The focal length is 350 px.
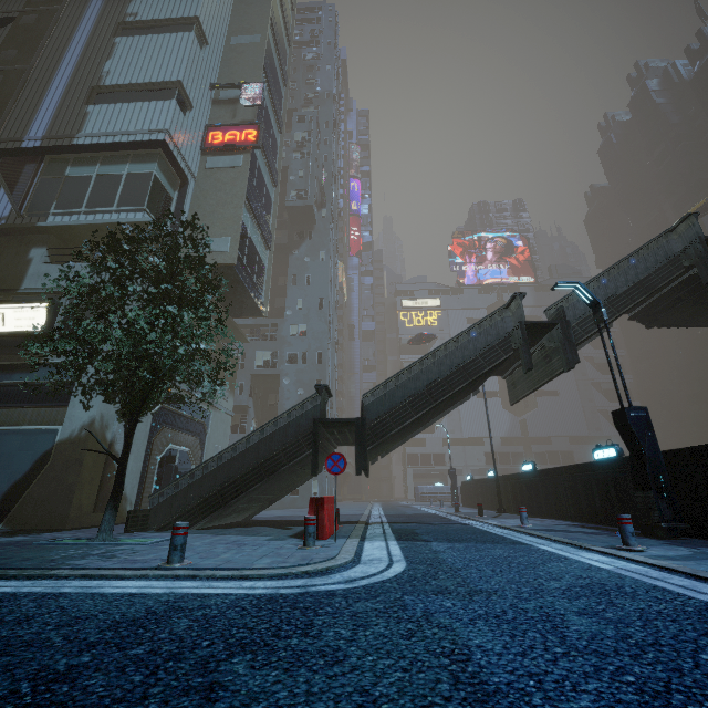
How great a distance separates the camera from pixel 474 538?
8.52 meters

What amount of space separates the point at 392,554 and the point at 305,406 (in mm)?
6080

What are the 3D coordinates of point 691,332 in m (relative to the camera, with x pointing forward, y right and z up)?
(70.50, 67.31, 4.30)

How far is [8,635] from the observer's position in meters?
2.73

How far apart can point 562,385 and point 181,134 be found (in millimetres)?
81644

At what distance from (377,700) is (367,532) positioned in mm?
9050

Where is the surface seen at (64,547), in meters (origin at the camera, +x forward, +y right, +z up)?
(7.13, -5.83, -3.89)

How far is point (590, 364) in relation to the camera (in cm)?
7825

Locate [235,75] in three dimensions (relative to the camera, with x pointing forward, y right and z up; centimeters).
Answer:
(2383, -800, 1873)

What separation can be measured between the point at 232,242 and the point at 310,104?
135 feet

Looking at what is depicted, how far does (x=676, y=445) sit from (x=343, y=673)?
10110 centimetres

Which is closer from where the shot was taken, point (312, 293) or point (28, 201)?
point (28, 201)

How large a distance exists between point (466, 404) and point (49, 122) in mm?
74347

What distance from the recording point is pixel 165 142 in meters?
17.6

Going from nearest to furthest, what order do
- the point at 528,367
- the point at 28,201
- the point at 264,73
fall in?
the point at 528,367
the point at 28,201
the point at 264,73

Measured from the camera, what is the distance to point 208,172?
67.7ft

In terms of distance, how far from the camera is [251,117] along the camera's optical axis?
72.7 ft

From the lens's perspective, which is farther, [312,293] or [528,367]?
[312,293]

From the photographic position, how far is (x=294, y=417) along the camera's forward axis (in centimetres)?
1153

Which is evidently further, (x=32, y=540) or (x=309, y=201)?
(x=309, y=201)

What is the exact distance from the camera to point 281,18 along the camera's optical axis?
3184 cm

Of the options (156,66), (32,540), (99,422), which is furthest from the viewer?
(156,66)

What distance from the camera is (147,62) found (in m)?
19.9
